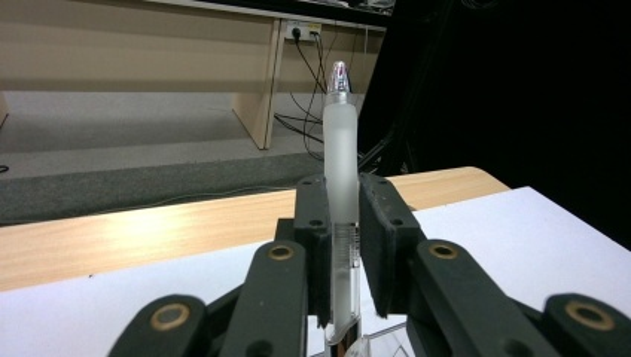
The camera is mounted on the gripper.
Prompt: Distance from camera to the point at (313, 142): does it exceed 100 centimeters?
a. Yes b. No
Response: a.

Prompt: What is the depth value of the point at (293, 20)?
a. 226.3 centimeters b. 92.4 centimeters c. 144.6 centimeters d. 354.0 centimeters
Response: c.

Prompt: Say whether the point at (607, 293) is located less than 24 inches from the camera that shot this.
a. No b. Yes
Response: b.

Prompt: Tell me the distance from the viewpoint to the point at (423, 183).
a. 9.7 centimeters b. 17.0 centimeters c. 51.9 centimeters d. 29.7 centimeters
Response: c.

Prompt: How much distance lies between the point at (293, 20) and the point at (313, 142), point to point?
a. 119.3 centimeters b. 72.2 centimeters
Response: b.

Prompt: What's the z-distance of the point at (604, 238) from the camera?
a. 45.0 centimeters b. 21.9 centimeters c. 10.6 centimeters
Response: a.

